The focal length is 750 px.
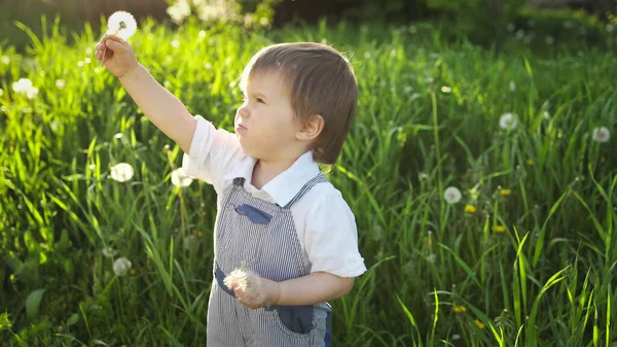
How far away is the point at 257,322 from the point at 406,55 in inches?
136

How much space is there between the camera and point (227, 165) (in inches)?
61.8

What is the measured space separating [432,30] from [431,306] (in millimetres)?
4715

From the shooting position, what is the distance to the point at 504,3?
6.87 meters

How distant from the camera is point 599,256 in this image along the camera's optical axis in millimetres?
1972

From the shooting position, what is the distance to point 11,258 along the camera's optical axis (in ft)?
6.86

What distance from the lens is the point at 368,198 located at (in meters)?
2.43

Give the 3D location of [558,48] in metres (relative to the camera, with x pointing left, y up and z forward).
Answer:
(-2.18, 1.08, 6.49)

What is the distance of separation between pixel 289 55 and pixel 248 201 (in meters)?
0.30

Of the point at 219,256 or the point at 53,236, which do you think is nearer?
the point at 219,256

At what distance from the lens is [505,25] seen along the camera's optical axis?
6.27m

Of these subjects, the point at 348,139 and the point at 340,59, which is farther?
the point at 348,139

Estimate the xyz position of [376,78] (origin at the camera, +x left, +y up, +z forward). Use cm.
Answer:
(-33, 46, 363)

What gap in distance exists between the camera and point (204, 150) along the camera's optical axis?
1.58 metres

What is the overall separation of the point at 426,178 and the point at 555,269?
0.55 meters

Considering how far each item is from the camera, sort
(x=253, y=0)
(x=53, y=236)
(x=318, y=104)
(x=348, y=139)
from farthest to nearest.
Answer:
(x=253, y=0), (x=348, y=139), (x=53, y=236), (x=318, y=104)

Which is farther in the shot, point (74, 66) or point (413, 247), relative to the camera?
point (74, 66)

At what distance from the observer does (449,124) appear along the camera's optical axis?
3070mm

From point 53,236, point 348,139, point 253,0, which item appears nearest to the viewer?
point 53,236

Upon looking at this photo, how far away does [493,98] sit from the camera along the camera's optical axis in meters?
3.30

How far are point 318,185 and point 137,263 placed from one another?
0.87 meters

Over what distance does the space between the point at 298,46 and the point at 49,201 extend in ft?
4.45

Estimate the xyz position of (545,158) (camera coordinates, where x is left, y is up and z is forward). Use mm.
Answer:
(-834, 54, 2627)
